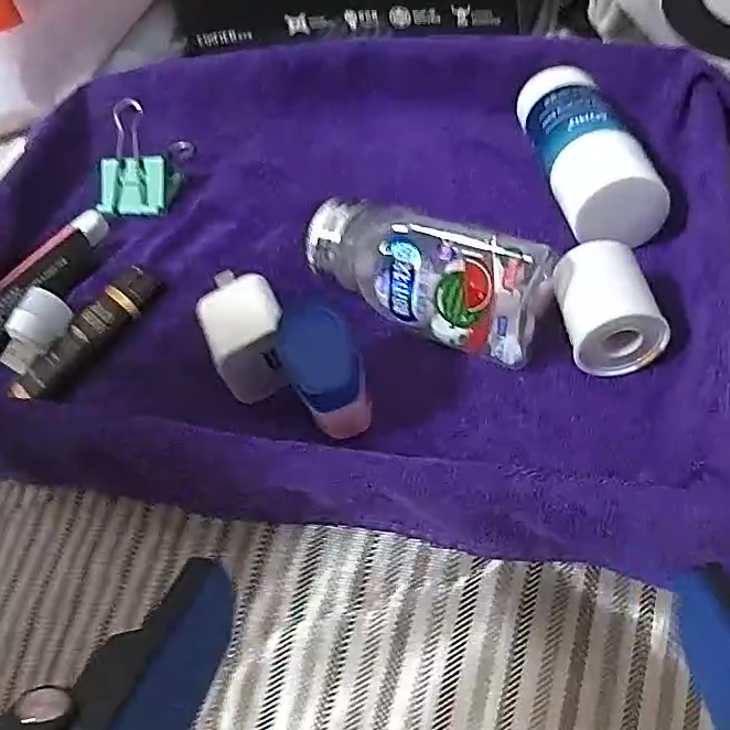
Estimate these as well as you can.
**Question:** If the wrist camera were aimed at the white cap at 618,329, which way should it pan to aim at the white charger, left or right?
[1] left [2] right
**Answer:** 1

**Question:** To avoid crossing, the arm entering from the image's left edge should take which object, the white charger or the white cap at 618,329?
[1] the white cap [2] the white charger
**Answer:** 2

